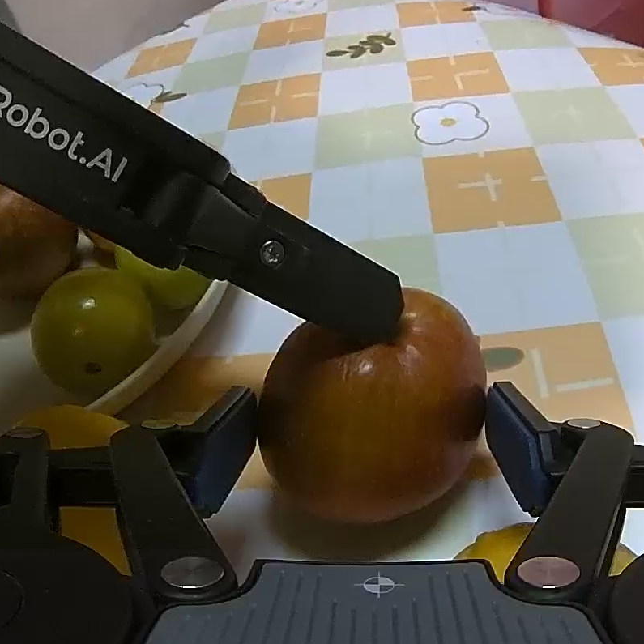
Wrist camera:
Direction in the image for moving the round red-brown apple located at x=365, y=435 to the lemon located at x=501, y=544? Answer up or down.
=> down
Keeping the lemon where it is, which way must the round red-brown apple be moved to reach it, right or left?
=> right
Hey, can you tell me if the round red-brown apple is narrower than 4 cm? True or false?
=> false
